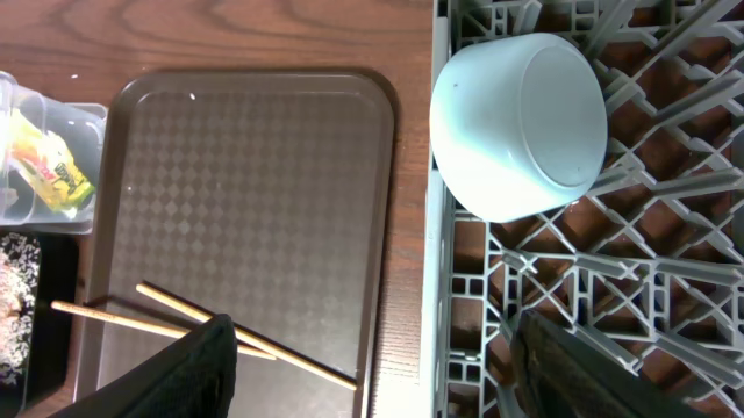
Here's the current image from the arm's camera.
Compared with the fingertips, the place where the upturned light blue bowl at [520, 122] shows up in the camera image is higher.
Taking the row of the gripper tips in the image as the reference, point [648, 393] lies below it.
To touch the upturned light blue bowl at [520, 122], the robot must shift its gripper 7.9cm to the right, 3.0cm up and 12.6cm forward.
